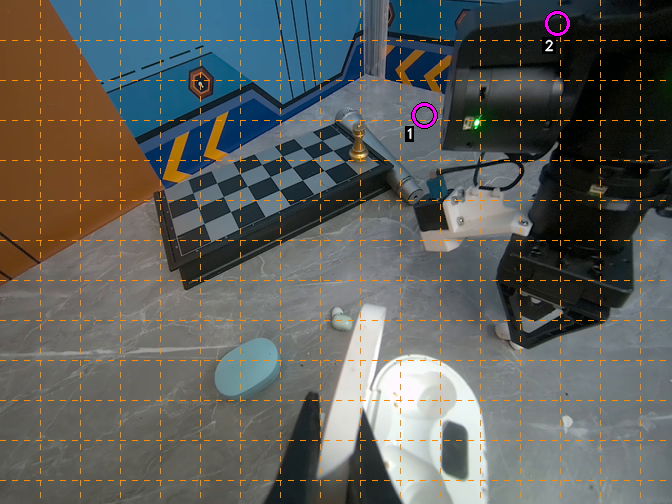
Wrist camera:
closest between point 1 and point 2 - point 2
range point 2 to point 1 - 0.468 m
